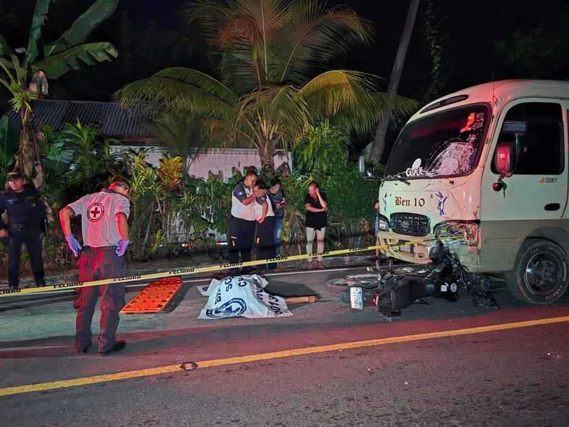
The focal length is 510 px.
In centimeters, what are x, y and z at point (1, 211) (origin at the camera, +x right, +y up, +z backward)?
(-422, 2, -756)

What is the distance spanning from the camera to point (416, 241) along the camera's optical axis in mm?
6705

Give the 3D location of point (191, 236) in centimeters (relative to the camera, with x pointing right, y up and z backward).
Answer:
(-203, -50, -1125)

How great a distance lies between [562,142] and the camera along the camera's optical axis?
648 centimetres

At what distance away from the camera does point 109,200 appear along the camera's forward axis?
5.04 metres

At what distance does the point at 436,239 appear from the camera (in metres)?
6.45

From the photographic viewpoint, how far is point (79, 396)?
405 cm

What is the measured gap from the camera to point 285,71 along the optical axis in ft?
37.1

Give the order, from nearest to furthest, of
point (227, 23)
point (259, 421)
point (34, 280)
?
point (259, 421) < point (34, 280) < point (227, 23)

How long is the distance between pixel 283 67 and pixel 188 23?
2230 mm

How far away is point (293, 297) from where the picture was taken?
23.0 feet

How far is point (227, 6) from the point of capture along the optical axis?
1061 centimetres

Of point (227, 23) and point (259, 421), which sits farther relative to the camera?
point (227, 23)

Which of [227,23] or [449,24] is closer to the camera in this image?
[227,23]

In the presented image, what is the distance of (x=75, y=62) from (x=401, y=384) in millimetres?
9404

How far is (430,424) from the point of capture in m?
3.49

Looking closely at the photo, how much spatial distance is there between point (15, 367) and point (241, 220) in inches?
179

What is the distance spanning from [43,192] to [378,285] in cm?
698

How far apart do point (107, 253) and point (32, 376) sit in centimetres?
125

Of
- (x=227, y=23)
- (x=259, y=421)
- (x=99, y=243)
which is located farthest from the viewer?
(x=227, y=23)

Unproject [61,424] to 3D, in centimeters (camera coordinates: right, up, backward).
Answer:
(-156, -147, -359)

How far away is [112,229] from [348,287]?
3.86 meters

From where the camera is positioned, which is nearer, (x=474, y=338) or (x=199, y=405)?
(x=199, y=405)
